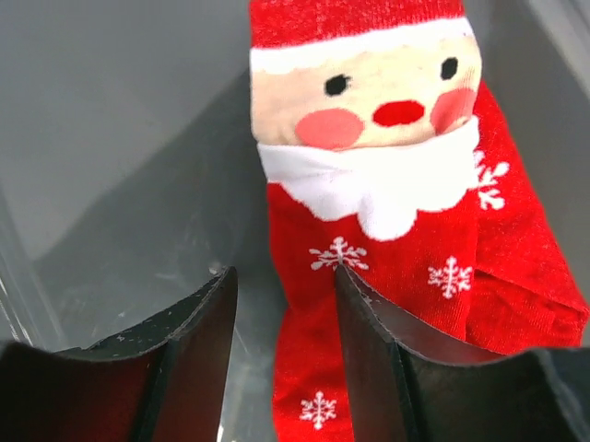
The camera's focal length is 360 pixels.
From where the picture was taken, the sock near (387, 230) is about 5.0 in away.
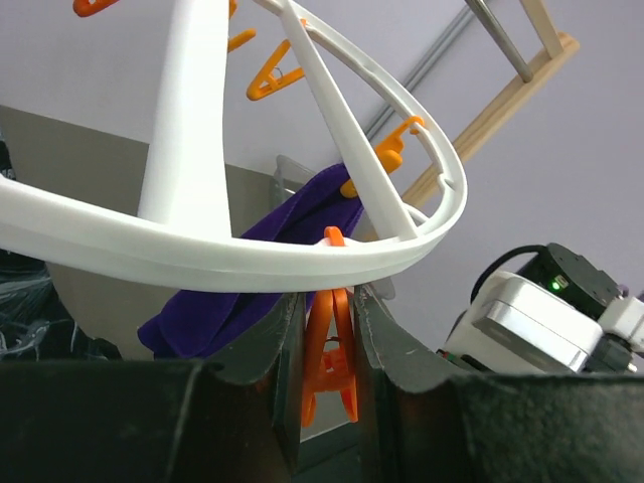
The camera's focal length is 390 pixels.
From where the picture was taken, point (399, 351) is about 3.3 in away.
